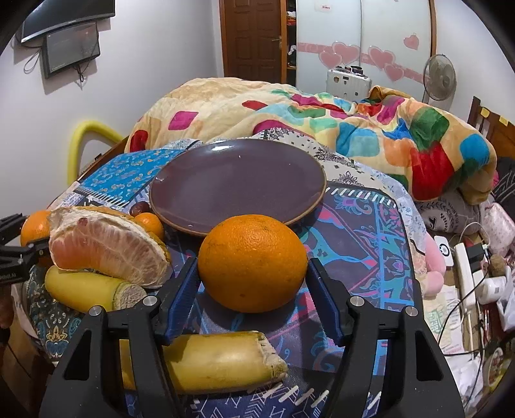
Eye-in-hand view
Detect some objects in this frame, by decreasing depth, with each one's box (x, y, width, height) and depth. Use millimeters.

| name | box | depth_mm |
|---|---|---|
| colorful blanket | [126, 78, 370, 126] | 352 |
| dark purple plate | [149, 139, 177, 97] | 222 |
| small brown fruit | [129, 201, 23, 16] | 188 |
| peeled pomelo segment | [49, 207, 121, 80] | 114 |
| yellow foam tube | [120, 331, 167, 63] | 75 |

